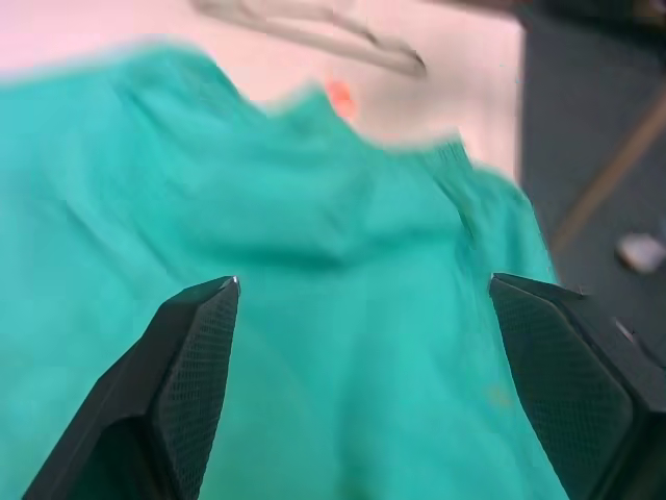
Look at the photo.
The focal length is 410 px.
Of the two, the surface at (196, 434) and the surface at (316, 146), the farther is the surface at (316, 146).
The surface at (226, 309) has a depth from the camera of 9 centimetres.
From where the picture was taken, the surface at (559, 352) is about 7 centimetres away.
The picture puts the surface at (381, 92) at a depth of 37 centimetres.
